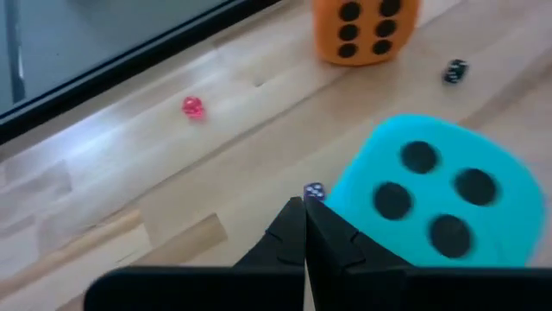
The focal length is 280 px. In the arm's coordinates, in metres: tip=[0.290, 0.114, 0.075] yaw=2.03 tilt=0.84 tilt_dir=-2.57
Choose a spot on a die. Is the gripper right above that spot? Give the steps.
Die: at (435, 193)
Where the gripper would land: (311, 248)
Gap right in the picture ~ 0.056 m
Gap up in the picture ~ 0.007 m
Picture right, in the arm's axes = (cos(yaw), sin(yaw)) = (cos(2.03), sin(2.03)) = (-0.443, 0.896)
Picture up, in the arm's axes = (-sin(yaw), cos(yaw)) = (-0.896, -0.443)
Move = gap right * picture right + gap up * picture up = 0.056 * (-0.443, 0.896) + 0.007 * (-0.896, -0.443) = (-0.031, 0.047) m
Goal = tip + move = (0.290, 0.114) + (-0.031, 0.047) = (0.259, 0.161) m
Length of the move = sqrt((-0.031)**2 + 0.047**2) = 0.056 m
Lined up (within 0.02 m)? 0.056 >= 0.02, so no
